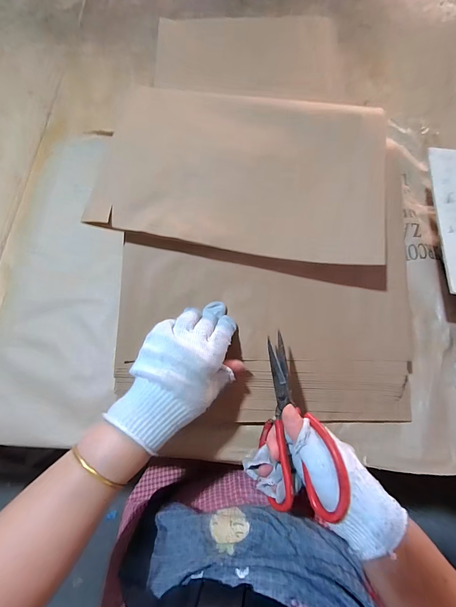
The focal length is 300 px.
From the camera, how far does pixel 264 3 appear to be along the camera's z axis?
2.362 ft

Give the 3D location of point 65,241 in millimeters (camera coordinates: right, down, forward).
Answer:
(-264, -101, 489)

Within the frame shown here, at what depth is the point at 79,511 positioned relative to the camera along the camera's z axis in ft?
0.849

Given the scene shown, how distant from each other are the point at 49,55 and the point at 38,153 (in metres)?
0.274

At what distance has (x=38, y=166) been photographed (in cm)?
54.0

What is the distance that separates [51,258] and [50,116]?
320 millimetres

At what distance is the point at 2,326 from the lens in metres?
0.437

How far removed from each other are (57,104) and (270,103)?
1.485ft

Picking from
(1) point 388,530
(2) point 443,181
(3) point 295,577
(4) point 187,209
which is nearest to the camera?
(1) point 388,530

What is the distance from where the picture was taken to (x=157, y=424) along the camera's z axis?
28.4 centimetres

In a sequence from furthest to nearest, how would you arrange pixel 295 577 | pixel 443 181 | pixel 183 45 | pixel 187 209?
pixel 183 45 > pixel 443 181 > pixel 187 209 > pixel 295 577

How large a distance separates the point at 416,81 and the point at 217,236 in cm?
60.6

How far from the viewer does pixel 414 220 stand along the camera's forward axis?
49.5 centimetres

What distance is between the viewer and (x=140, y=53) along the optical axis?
2.086ft

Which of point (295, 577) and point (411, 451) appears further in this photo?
point (411, 451)

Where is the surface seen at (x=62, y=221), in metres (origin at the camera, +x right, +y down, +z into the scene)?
(-0.277, -0.137, 0.502)

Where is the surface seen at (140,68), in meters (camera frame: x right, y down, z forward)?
(-0.183, -0.489, 0.625)

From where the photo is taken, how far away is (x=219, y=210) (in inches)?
15.17

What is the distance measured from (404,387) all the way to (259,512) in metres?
0.237

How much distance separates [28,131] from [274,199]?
1.650ft

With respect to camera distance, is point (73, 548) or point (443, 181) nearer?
point (73, 548)

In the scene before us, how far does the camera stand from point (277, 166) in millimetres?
407

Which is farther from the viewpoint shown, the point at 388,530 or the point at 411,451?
the point at 411,451
